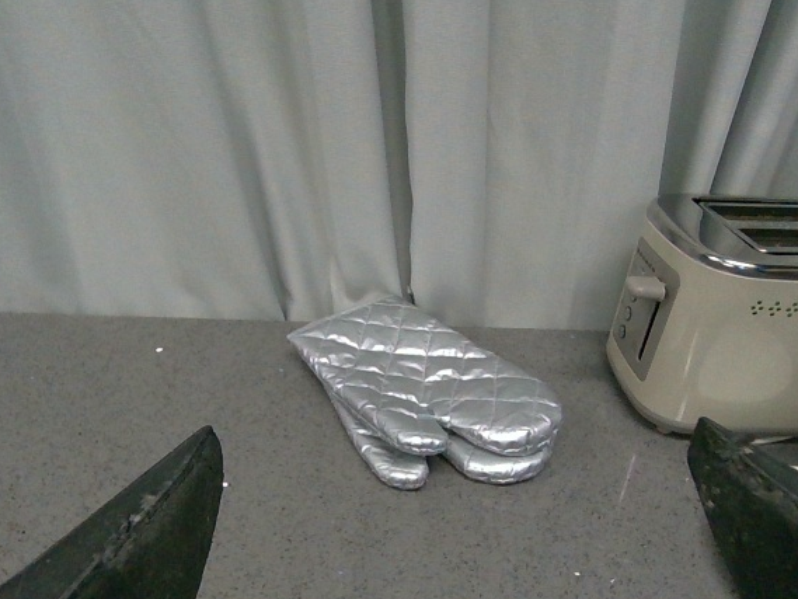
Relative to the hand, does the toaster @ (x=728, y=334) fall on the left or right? right
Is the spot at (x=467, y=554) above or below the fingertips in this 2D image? below
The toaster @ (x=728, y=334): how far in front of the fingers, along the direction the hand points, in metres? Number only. 0.315
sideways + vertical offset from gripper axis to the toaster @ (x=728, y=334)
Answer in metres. right 0.262, then down 0.159
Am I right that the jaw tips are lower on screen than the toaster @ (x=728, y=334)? yes
